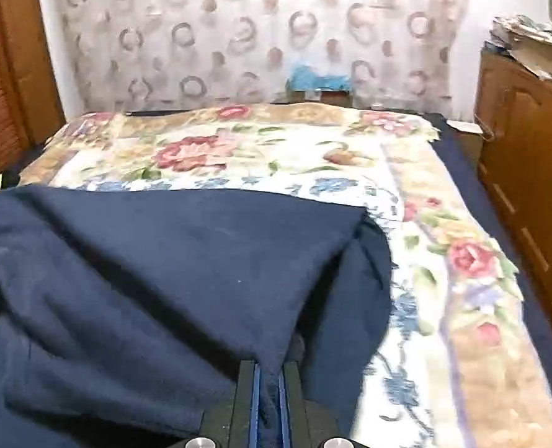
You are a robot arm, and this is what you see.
Operator: How far into the scene is point (482, 430), counting from the camera in centimetres? Number only.
Robot: 39
Operator: Using depth, how far is point (140, 42) from point (506, 429) in centimetres? Number only.
Robot: 224
Operator: Is it the case that point (501, 99) is closer to the camera than the floral bedspread located at (425, 238)? Yes or no?
Robot: no
Operator: Point (431, 80) is how far from the camera in centimetres? Number only.
Robot: 181
Operator: Which is closer to where the photo was taken from, point (506, 429) or point (289, 46)?
Robot: point (506, 429)
Operator: Can you measure the floral bedspread located at (425, 238) to point (482, 430) in centimetres? Number only.
Robot: 41
